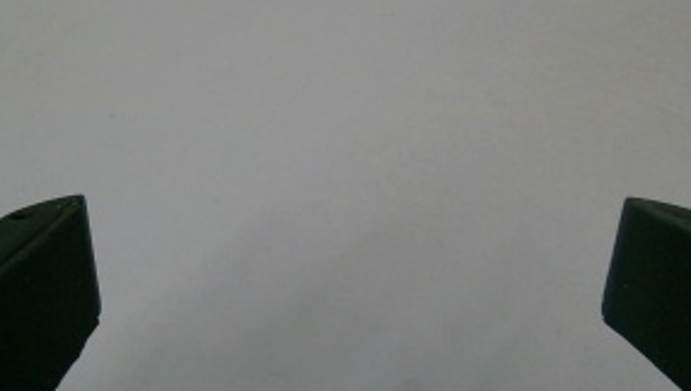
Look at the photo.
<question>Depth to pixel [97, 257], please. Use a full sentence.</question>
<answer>The estimated depth of pixel [97, 257] from the camera is 0.188 meters.</answer>
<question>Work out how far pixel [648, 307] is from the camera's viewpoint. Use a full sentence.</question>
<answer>Pixel [648, 307] lies at roughly 0.087 meters from the camera.</answer>
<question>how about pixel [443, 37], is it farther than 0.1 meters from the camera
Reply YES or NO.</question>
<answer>YES</answer>
